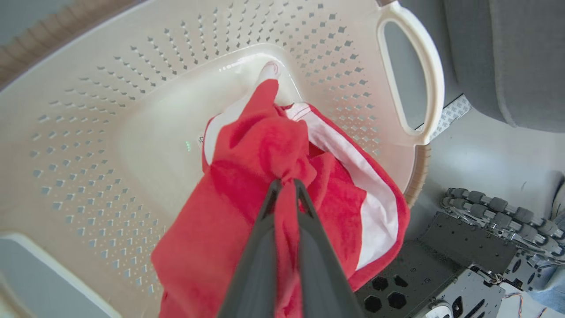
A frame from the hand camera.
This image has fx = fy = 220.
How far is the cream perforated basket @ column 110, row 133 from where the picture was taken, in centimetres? 21.4
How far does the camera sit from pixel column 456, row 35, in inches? 11.5
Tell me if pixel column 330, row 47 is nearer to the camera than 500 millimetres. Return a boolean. True
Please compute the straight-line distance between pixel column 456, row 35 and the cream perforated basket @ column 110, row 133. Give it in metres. 0.460
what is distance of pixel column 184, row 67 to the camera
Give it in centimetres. 22.6
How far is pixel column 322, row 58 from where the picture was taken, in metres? 0.236
